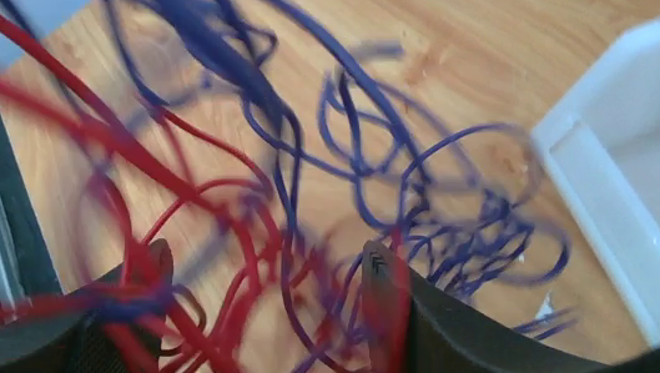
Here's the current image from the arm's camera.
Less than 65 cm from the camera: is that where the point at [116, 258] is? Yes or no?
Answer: yes
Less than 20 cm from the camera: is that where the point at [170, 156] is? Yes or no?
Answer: no
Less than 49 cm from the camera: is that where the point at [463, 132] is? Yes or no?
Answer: yes
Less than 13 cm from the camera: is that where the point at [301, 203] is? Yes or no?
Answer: no
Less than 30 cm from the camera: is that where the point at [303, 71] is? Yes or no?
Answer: no
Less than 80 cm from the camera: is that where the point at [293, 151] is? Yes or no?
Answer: yes
